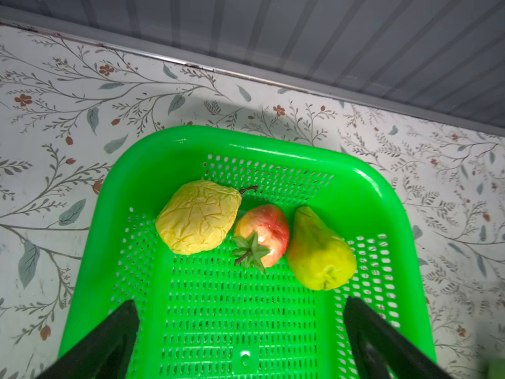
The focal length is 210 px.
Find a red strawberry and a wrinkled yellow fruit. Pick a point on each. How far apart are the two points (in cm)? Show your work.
Red strawberry: at (262, 232), depth ≈ 21.1 cm
Wrinkled yellow fruit: at (199, 218), depth ≈ 18.7 cm
Offset in the image plane ≈ 6.0 cm
Depth offset = 21.1 − 18.7 = 2.4 cm
Straight-line distance = √(offset in the image plane² + depth offset²) = √(6.0² + 2.4²) = 6.5 cm
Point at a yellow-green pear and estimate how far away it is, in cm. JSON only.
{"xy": [319, 250], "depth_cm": 20.7}
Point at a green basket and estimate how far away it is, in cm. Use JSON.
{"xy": [234, 138], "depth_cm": 18.4}
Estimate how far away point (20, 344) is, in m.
0.184
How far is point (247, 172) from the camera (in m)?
0.212
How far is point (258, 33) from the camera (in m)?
0.310
